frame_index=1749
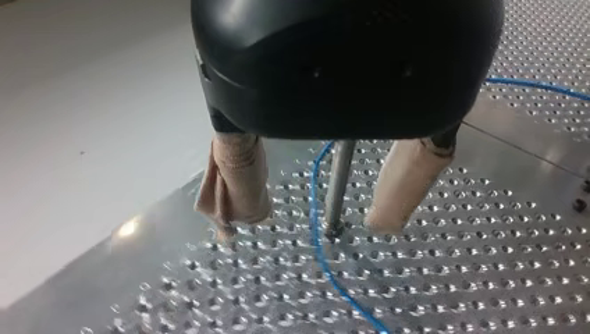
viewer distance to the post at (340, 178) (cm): 27.5
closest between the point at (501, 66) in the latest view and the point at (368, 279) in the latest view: point at (368, 279) in the latest view
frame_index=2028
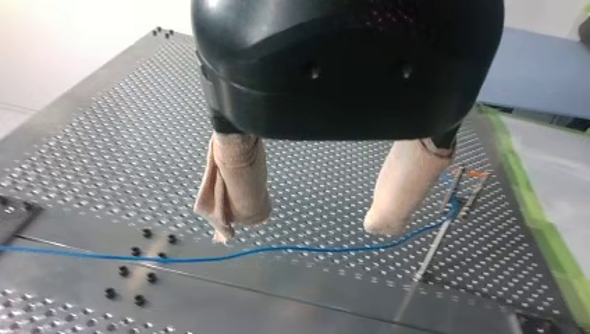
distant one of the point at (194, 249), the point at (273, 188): point at (273, 188)
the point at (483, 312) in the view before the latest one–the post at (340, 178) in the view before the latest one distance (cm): 12.7
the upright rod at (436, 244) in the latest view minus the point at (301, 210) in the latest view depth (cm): -9.6
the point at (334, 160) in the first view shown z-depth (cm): 26.8
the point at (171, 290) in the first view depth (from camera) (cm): 27.1
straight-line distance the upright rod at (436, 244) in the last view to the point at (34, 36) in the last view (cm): 169.5
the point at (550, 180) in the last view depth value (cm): 81.2
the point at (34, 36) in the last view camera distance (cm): 158.0
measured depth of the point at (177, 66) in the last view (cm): 89.4
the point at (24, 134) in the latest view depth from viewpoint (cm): 60.9
